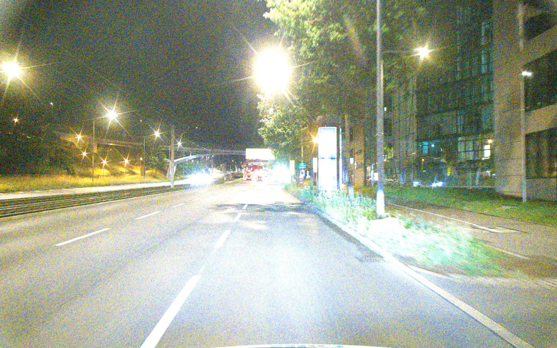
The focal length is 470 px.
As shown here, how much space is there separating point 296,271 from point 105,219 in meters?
9.19

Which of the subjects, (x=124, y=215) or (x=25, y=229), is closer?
(x=25, y=229)

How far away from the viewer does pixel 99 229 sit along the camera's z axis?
12.2 m

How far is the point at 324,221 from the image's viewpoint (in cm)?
1599

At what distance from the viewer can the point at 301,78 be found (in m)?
21.1

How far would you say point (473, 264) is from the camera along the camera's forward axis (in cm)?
762

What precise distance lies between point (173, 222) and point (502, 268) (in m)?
10.1

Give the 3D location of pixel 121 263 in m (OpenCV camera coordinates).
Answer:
(-2.69, 1.47, 7.81)

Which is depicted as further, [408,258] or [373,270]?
[408,258]

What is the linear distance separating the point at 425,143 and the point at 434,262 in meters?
61.4

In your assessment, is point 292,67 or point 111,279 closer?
point 111,279

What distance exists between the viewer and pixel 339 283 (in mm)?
6670

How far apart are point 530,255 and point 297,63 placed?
45.3 ft

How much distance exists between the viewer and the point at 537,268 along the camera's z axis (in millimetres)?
7340

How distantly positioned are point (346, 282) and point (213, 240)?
4723 mm

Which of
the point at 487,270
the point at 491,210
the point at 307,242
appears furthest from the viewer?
the point at 491,210

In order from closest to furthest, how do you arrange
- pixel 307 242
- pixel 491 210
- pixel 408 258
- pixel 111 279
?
pixel 111 279
pixel 408 258
pixel 307 242
pixel 491 210

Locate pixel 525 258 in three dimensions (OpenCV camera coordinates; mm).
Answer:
(4232, 1449, 8190)

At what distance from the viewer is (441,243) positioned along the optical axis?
27.8 feet

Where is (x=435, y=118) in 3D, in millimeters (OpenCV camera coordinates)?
(21615, -7061, 66314)

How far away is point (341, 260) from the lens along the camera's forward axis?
853cm

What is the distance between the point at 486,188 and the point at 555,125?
7.70 meters

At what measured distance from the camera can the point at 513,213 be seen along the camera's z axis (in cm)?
1622
